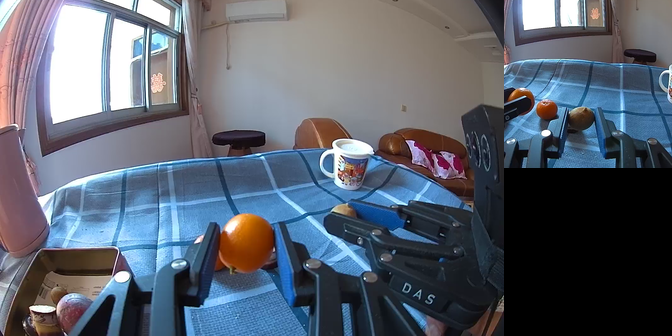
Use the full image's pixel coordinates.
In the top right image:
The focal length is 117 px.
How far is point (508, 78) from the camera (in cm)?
43.4
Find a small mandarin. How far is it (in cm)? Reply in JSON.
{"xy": [546, 109], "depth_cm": 23.0}
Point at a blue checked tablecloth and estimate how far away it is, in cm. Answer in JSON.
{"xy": [617, 82], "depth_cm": 35.7}
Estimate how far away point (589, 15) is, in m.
1.837
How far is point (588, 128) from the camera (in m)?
0.214
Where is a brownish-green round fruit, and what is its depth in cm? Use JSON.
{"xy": [581, 118], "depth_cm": 10.8}
